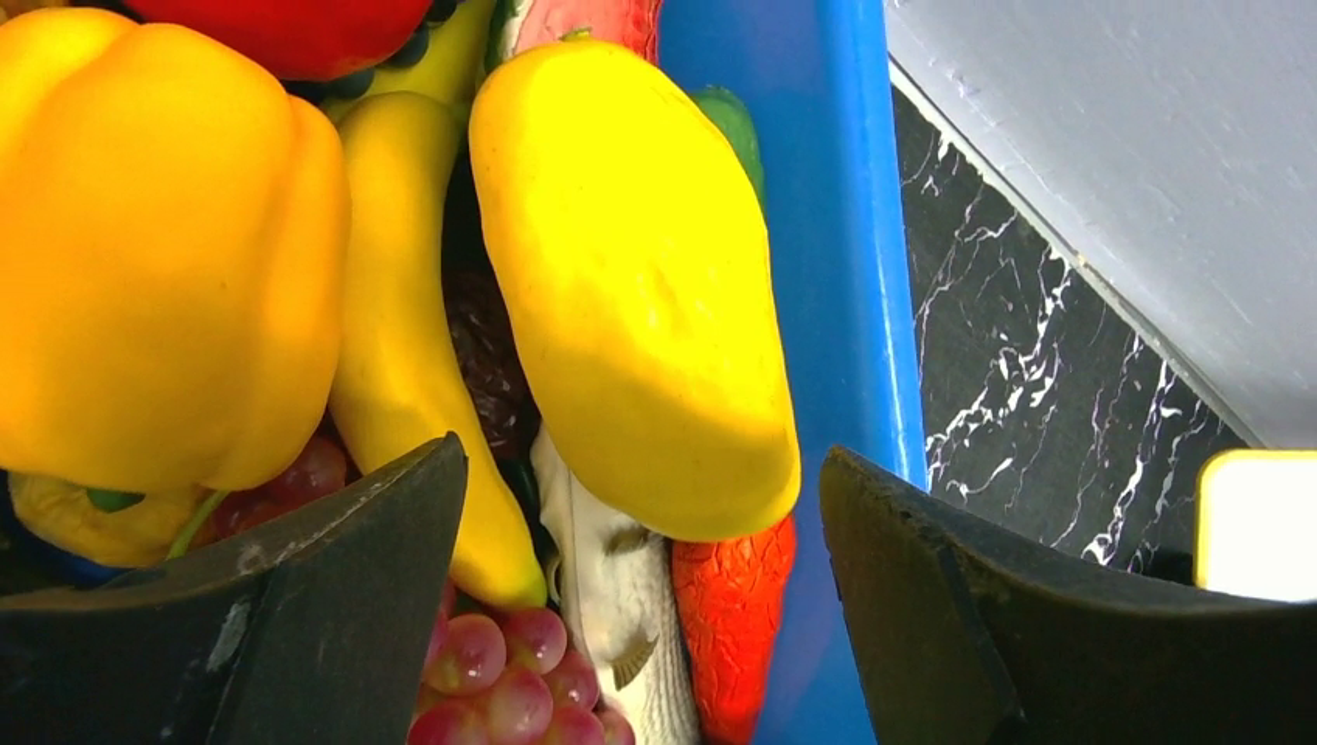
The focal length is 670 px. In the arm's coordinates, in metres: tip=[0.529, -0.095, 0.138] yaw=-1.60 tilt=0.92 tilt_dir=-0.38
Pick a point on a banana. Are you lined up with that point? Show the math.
Banana: pixel (404, 357)
Going straight down, the gripper lands at: (637, 463)
Gap right in the image ≈ -0.046 m
Gap up in the image ≈ 0.024 m
Image right, in the arm's axes = (cos(yaw), sin(yaw)) = (cos(-1.60), sin(-1.60)) = (-0.029, -1.000)
Image up, in the arm's axes = (-sin(yaw), cos(yaw)) = (1.000, -0.029)
Move = gap right × image right + gap up × image up = -0.046 × (-0.029, -1.000) + 0.024 × (1.000, -0.029) = (0.025, 0.045) m
New position = tip + move = (0.529, -0.095) + (0.025, 0.045) = (0.554, -0.050) m
Length of the move = √(0.025² + 0.045²) = 0.051 m
Lined up (within 0.02 m)? 0.051 ≥ 0.02, so no
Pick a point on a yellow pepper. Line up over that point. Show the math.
Yellow pepper: pixel (157, 249)
Going straight down, the gripper lands at: (637, 463)
Gap right in the image ≈ -0.086 m
Gap up in the image ≈ 0.040 m
Image right, in the arm's axes = (cos(yaw), sin(yaw)) = (cos(-1.60), sin(-1.60)) = (-0.029, -1.000)
Image up, in the arm's axes = (-sin(yaw), cos(yaw)) = (1.000, -0.029)
Move = gap right × image right + gap up × image up = -0.086 × (-0.029, -1.000) + 0.040 × (1.000, -0.029) = (0.042, 0.085) m
New position = tip + move = (0.529, -0.095) + (0.042, 0.085) = (0.571, -0.010) m
Length of the move = √(0.042² + 0.085²) = 0.095 m
Lined up to begin with (within 0.02 m)? 0.095 ≥ 0.02, so no
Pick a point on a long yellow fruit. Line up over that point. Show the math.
Long yellow fruit: pixel (637, 280)
Going straight down, the gripper lands at: (637, 463)
Gap right in the image ≈ -0.005 m
Gap up in the image ≈ 0.039 m
Image right, in the arm's axes = (cos(yaw), sin(yaw)) = (cos(-1.60), sin(-1.60)) = (-0.029, -1.000)
Image up, in the arm's axes = (-sin(yaw), cos(yaw)) = (1.000, -0.029)
Move = gap right × image right + gap up × image up = -0.005 × (-0.029, -1.000) + 0.039 × (1.000, -0.029) = (0.039, 0.004) m
New position = tip + move = (0.529, -0.095) + (0.039, 0.004) = (0.568, -0.091) m
Length of the move = √(0.039² + 0.004²) = 0.039 m
Lined up to begin with (within 0.02 m)? 0.039 ≥ 0.02, so no
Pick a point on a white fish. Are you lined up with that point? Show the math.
White fish: pixel (622, 604)
Going straight down, the gripper lands at: (637, 463)
Gap right in the image ≈ 0.014 m, ignoring height (the point only appears left of the landing spot because of the viewpoint)
Gap up in the image ≈ -0.049 m
Image right, in the arm's axes = (cos(yaw), sin(yaw)) = (cos(-1.60), sin(-1.60)) = (-0.029, -1.000)
Image up, in the arm's axes = (-sin(yaw), cos(yaw)) = (1.000, -0.029)
Move = gap right × image right + gap up × image up = 0.014 × (-0.029, -1.000) + (-0.049) × (1.000, -0.029) = (-0.049, -0.013) m
New position = tip + move = (0.529, -0.095) + (-0.049, -0.013) = (0.480, -0.108) m
Length of the move = √((-0.049)² + (-0.013)²) = 0.051 m
Lined up (within 0.02 m)? 0.051 ≥ 0.02, so no
